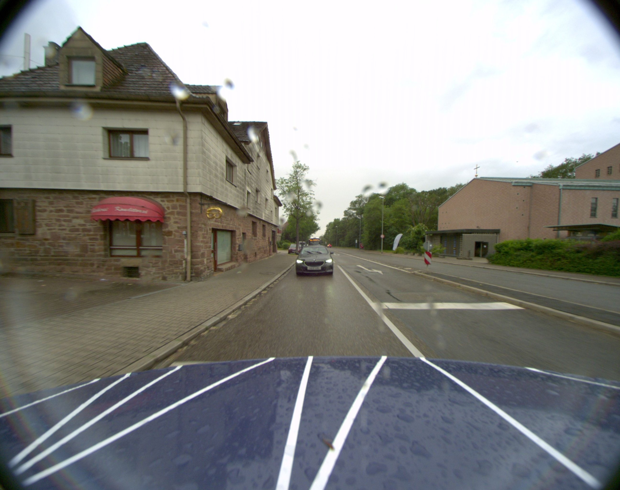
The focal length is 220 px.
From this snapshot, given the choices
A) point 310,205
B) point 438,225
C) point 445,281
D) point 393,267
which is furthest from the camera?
point 438,225

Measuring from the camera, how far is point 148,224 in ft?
24.2

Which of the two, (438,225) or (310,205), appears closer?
(310,205)

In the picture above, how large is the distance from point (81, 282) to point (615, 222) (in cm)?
4651

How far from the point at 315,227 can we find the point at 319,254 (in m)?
42.6

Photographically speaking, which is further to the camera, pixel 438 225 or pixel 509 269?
pixel 438 225

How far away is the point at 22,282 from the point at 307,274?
985cm

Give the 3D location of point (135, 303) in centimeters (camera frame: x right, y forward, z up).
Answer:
(-450, 557, -144)

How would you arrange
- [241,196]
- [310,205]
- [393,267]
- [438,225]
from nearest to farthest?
[241,196] → [393,267] → [310,205] → [438,225]

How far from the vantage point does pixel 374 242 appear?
6243cm

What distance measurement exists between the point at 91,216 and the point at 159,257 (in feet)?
7.70

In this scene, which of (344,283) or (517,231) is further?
(517,231)

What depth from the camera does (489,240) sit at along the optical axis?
1146 inches

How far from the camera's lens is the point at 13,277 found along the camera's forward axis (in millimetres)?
7537

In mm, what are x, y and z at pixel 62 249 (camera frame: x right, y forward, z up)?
(-8971, 7836, -61)

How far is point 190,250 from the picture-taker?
311 inches

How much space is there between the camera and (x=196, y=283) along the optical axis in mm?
7877

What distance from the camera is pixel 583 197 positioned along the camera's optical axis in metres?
24.8

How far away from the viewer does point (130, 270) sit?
25.6 feet

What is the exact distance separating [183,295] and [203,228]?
2.89 m

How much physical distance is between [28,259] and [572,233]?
41.5 meters

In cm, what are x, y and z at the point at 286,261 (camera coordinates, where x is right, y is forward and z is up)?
(-222, 1925, -125)

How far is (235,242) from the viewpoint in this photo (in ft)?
40.7
